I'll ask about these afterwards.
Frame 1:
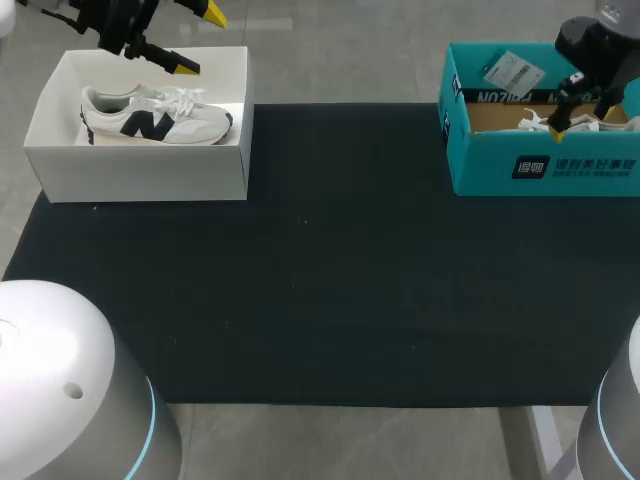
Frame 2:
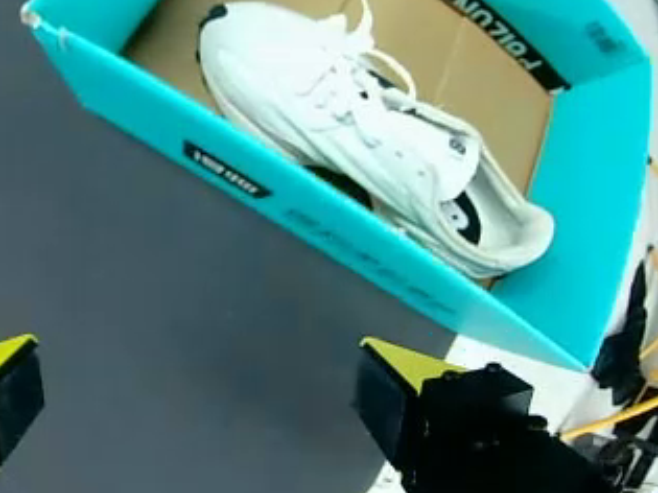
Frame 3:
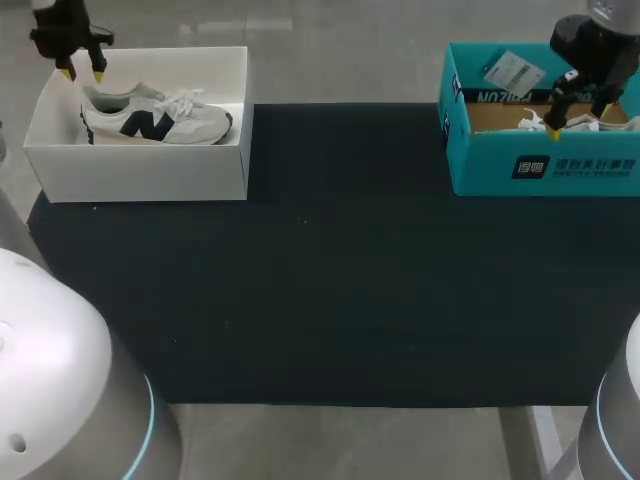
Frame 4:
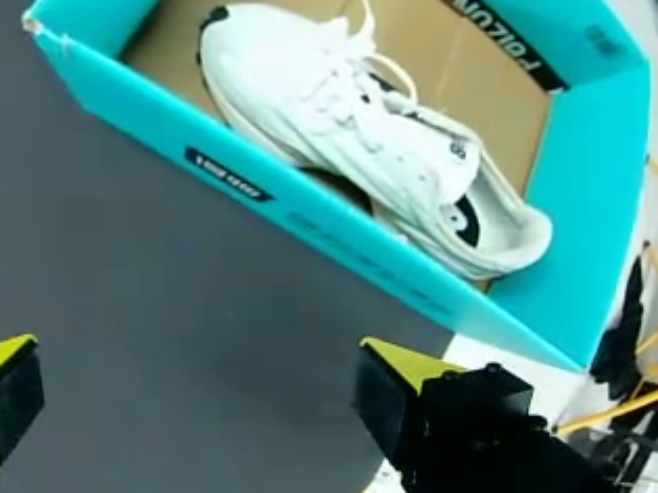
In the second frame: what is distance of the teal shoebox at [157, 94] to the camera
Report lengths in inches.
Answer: 6.8
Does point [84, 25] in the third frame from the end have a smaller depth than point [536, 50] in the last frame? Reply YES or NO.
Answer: YES
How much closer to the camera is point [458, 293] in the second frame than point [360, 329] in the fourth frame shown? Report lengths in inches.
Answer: 5.1
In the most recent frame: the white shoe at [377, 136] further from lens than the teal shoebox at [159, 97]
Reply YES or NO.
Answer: YES
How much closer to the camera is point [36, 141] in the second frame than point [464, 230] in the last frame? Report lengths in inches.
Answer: 3.2
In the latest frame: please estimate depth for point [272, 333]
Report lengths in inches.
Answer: 13.9
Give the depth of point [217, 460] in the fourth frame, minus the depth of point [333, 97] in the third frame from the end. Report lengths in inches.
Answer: 3.1
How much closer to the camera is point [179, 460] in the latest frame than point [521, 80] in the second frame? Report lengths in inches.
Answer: 3.8
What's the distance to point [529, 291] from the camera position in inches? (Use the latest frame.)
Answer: 14.3
